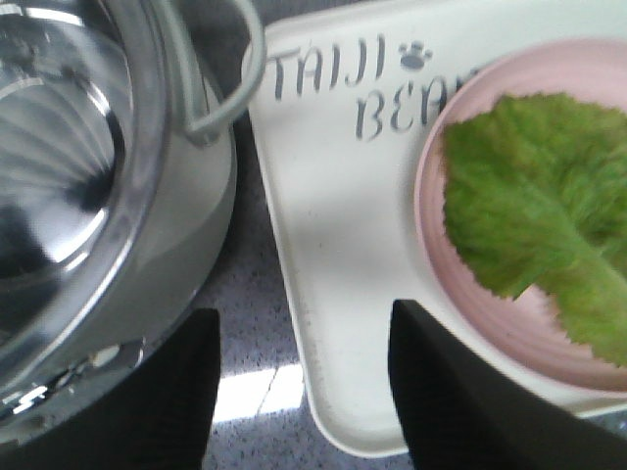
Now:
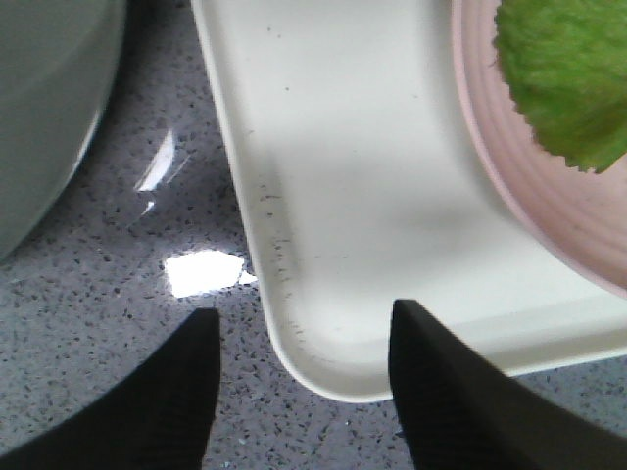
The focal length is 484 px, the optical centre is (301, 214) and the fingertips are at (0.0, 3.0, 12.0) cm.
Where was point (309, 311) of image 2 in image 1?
[335, 391]
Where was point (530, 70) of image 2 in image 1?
[467, 239]
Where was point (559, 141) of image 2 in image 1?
[488, 281]
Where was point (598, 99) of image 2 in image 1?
[509, 256]
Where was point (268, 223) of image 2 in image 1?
[309, 329]
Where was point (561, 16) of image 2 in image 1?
[481, 210]
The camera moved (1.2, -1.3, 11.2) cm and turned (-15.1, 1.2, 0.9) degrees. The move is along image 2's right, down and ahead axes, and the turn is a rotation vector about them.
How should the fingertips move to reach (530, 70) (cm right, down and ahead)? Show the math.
Match in image 1: (467, 239)
Lens distortion: small
Corrected for the turn = (467, 239) rotated by (15.1, -1.2, -0.9) degrees = (459, 108)
Shift in x = 459 − 530 = -71 px
Pixels from centre = 459 − 301 = 158 px
Depth = (focal length × move right − pixels from centre × move ahead) / shift = (484 × 1.2 − 158 × 11.2) / (-71) = (580.8 − 1769.6) / (-71) = -1188.8 / (-71) = 16.7 cm
Right of the camera = (x − centre x) × depth / focal length = (530 − 301) × 16.7 / 484 = 7.9 cm
Down from the camera = (y − centre y) × depth / focal length = (70 − 214) × 16.7 / 484 = -5.0 cm
Offset = (right, down, depth) − fingertips = (7.9, -5.0, 16.7) − (0.0, 3.0, 12.0) = (7.9, -8.0, 4.7) cm
Between the fingers? no
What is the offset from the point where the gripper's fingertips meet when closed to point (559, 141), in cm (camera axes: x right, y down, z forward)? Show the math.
Match in image 1: (488, 281)
Lens distortion: small
Corrected for the turn = (488, 281) rotated by (15.1, -1.2, -0.9) degrees = (476, 150)
Shift in x = 476 − 559 = -83 px
Pixels from centre = 476 − 301 = 175 px
Depth = (focal length × move right − pixels from centre × move ahead) / shift = (484 × 1.2 − 175 × 11.2) / (-83) = (580.8 − 1960) / (-83) = -1379.2 / (-83) = 16.6 cm
Right of the camera = (x − centre x) × depth / focal length = (559 − 301) × 16.6 / 484 = 8.8 cm
Down from the camera = (y − centre y) × depth / focal length = (141 − 214) × 16.6 / 484 = -2.5 cm
Offset = (right, down, depth) − fingertips = (8.8, -2.5, 16.6) − (0.0, 3.0, 12.0) = (8.8, -5.5, 4.6) cm
Between the fingers? no
